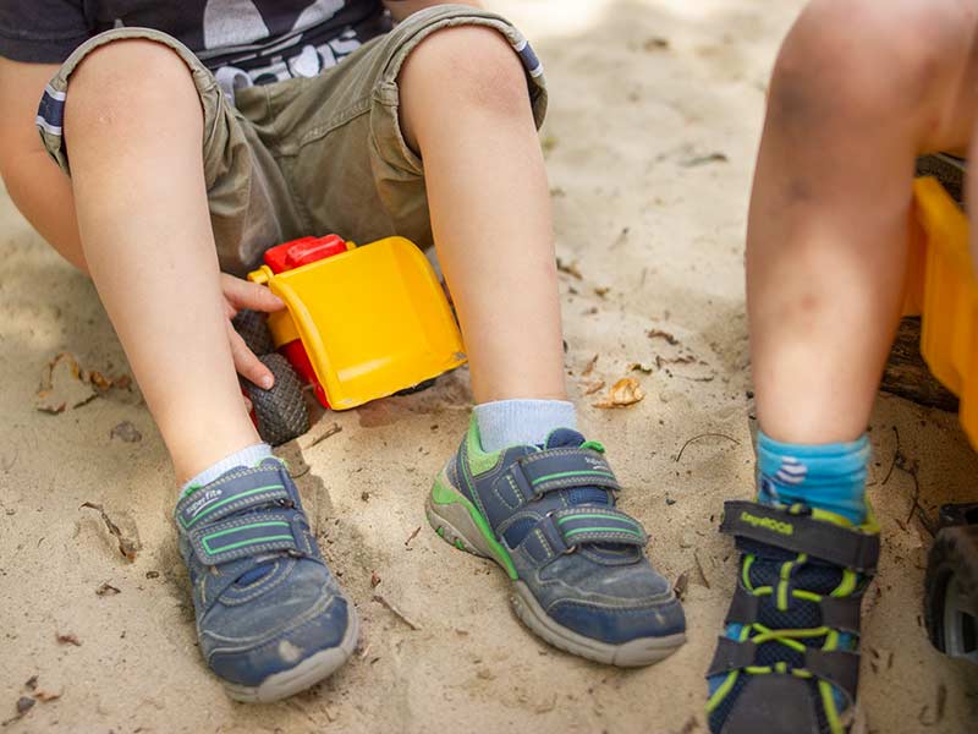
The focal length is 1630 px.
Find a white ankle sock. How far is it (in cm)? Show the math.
Position in the image: (521, 421)
Edges: (479, 428), (576, 414)
Size in the image = sqrt((576 - 479)**2 + (428 - 414)**2) = 98 px
Physical size ~ 5.4 cm
Depth = focal length * physical size / size in the image = 1630 * 5.4 / 98 = 89.8 cm
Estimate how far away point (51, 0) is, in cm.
98.9
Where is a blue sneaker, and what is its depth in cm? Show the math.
Position in the image: (561, 546)
Edges: (461, 445), (666, 653)
Size in the image = sqrt((666 - 461)**2 + (653 - 445)**2) = 292 px
Physical size ~ 15.5 cm
Depth = focal length * physical size / size in the image = 1630 * 15.5 / 292 = 86.5 cm
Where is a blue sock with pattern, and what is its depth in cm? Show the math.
Position in the image: (814, 475)
Edges: (757, 465), (864, 483)
Size in the image = sqrt((864 - 757)**2 + (483 - 465)**2) = 109 px
Physical size ~ 5.5 cm
Depth = focal length * physical size / size in the image = 1630 * 5.5 / 109 = 82.2 cm
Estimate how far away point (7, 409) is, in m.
1.031
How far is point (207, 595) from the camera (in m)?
0.850
